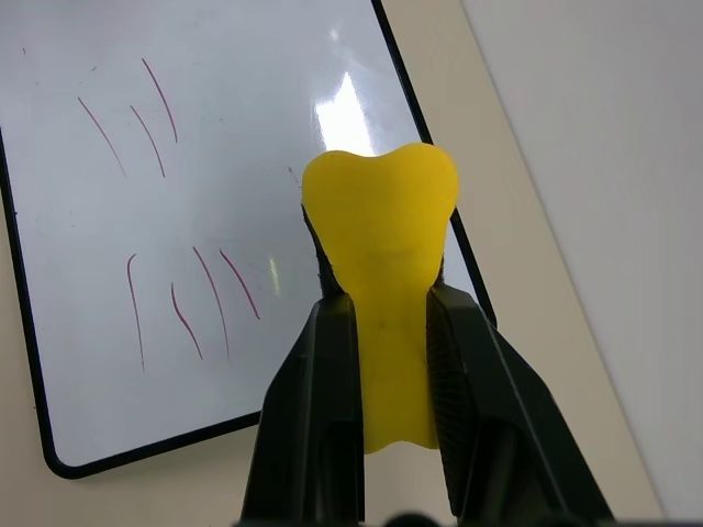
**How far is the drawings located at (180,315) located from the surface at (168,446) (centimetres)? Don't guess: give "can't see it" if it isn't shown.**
6.0

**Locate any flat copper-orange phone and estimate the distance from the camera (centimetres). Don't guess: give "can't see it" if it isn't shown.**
can't see it

